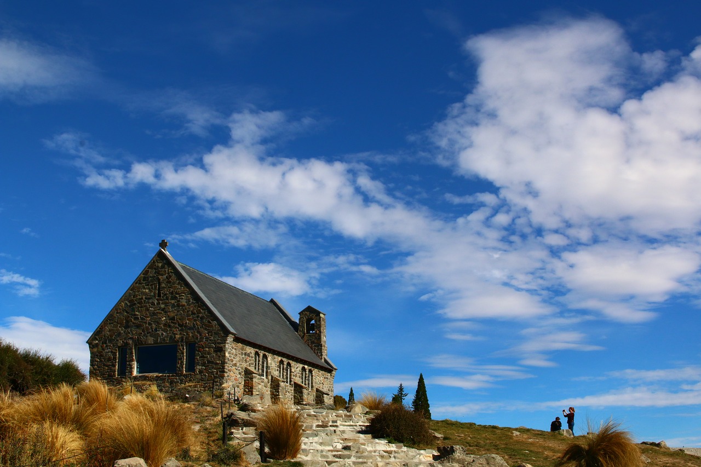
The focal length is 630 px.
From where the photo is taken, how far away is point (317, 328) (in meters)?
42.9

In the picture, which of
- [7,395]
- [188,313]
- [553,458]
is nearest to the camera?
[7,395]

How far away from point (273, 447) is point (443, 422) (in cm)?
1495

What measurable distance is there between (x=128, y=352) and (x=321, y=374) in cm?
1443

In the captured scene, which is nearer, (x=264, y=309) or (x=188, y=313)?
(x=188, y=313)

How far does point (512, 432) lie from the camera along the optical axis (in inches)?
1070

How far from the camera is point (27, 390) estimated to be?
22984mm

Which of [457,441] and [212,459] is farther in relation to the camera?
[457,441]

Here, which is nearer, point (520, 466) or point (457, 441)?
point (520, 466)

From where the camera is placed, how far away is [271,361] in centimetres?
3359

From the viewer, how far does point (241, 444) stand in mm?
17922

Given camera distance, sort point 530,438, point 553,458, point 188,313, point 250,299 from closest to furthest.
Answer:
point 553,458, point 530,438, point 188,313, point 250,299

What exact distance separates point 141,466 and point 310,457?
19.3 ft

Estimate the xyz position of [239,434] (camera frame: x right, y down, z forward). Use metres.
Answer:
(-3.51, 6.32, 19.70)

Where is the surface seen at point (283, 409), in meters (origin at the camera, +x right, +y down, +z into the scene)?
(-1.93, 5.07, 18.00)

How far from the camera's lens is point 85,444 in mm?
14281

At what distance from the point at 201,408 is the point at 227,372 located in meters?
3.62

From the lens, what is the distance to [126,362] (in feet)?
100.0

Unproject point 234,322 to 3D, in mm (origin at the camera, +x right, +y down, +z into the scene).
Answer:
(-5860, 4516, 31688)

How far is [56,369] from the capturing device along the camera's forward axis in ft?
85.5

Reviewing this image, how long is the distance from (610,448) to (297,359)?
22.9 m

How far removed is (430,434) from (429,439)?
1.29 feet

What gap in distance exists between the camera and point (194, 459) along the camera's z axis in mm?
15977
